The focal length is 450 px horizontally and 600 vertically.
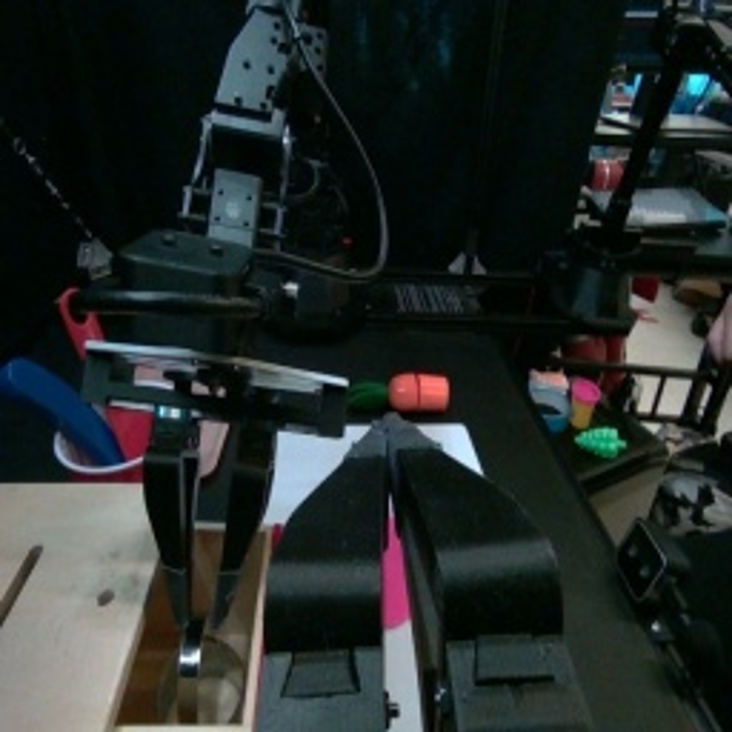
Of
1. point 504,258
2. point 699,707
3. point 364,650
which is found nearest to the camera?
point 364,650

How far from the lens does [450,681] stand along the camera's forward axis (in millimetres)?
69

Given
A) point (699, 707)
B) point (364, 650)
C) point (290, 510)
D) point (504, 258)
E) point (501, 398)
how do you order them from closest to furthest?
1. point (364, 650)
2. point (699, 707)
3. point (290, 510)
4. point (501, 398)
5. point (504, 258)

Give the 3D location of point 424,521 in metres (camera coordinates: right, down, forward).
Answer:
(0.011, 0.022, 0.086)

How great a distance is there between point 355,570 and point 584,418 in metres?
0.76

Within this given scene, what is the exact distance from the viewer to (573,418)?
0.75 metres

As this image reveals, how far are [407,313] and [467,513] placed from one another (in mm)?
572

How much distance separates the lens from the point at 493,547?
0.07 metres

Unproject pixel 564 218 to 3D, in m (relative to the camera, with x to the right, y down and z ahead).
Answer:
(0.305, -0.179, 0.691)

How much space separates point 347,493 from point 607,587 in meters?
0.35

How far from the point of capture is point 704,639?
30.7 cm

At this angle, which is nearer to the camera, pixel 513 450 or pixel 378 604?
pixel 378 604

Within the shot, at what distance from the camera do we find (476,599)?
0.232ft

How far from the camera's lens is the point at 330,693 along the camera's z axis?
6.8 centimetres

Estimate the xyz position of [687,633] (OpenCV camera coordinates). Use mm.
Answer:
(226, 139, 313)

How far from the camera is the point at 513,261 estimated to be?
723 millimetres

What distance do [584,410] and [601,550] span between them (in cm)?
38.7

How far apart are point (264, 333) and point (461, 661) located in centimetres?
56.3

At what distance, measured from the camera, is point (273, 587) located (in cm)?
7.2

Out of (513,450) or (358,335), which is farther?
(358,335)

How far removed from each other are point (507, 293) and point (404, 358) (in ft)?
0.76

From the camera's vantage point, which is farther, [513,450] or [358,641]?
[513,450]

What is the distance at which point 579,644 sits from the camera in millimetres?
325
